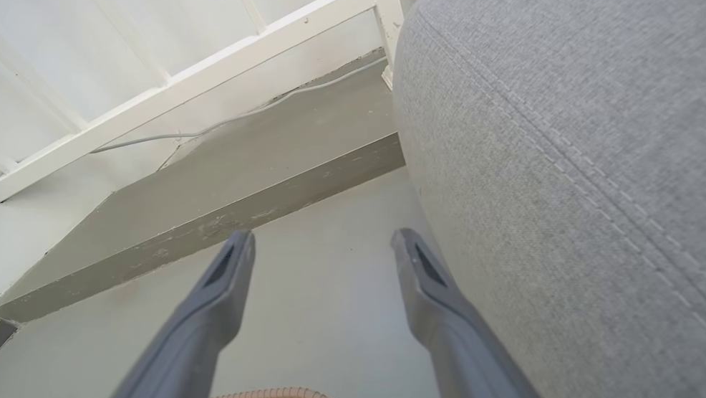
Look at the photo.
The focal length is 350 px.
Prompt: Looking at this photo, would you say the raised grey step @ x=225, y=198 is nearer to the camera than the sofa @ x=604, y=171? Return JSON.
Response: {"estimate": false}

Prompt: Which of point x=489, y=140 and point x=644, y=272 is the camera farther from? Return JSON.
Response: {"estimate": "point x=489, y=140"}

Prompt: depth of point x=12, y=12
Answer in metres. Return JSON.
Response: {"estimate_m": 0.605}

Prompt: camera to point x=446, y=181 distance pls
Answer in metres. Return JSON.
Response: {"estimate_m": 0.218}

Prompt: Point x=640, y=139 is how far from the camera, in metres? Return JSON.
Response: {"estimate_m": 0.120}

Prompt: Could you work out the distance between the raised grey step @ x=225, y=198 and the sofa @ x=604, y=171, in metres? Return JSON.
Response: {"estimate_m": 0.585}

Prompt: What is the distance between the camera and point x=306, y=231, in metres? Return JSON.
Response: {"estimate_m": 0.591}

